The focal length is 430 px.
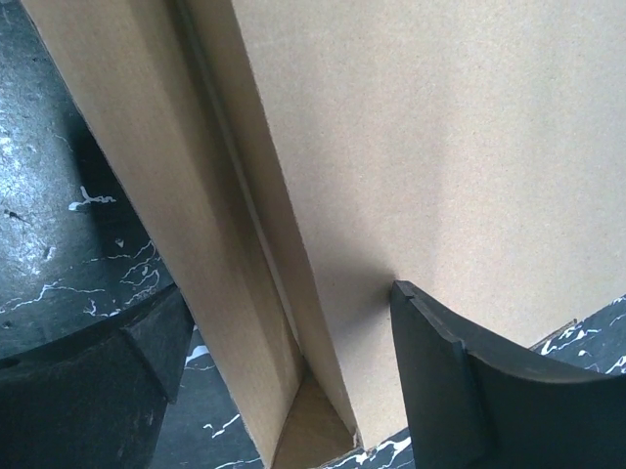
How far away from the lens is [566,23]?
0.138 metres

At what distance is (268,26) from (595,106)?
0.129 metres

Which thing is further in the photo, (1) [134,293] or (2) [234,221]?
(1) [134,293]

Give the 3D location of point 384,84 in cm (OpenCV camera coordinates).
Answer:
(2.0, -4.2, 11.9)

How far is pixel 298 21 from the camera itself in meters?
0.104

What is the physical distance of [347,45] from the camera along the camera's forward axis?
111 mm

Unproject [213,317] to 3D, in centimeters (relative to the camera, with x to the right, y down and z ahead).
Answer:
(-3.4, 2.8, 14.3)

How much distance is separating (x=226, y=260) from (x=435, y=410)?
0.083 metres

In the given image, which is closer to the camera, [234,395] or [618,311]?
[234,395]

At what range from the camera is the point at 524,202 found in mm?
161

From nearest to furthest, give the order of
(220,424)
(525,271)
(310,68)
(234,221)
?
(310,68), (234,221), (525,271), (220,424)

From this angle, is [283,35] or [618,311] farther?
[618,311]

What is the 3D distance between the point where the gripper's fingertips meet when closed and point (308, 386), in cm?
6.6

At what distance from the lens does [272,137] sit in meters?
0.111

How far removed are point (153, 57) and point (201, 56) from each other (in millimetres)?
17

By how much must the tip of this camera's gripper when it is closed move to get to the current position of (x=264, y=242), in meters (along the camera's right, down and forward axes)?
(-0.010, -0.016, 0.012)

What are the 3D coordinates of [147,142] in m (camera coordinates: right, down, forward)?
(-0.046, -0.026, 0.117)

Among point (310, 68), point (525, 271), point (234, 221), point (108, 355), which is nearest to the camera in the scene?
point (108, 355)

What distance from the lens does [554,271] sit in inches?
7.23

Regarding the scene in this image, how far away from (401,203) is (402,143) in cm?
2.0

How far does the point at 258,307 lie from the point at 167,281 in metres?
0.044

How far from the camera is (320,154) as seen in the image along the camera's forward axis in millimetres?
118

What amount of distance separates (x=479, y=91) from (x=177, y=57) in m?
0.092

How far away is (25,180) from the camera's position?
0.147 metres

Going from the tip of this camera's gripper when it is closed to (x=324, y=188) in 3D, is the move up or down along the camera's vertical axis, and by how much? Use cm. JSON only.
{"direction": "up", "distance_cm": 3.3}

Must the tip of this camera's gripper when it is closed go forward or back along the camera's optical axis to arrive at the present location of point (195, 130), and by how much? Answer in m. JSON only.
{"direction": "back", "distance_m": 0.019}

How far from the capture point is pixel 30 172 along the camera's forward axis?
0.146 m
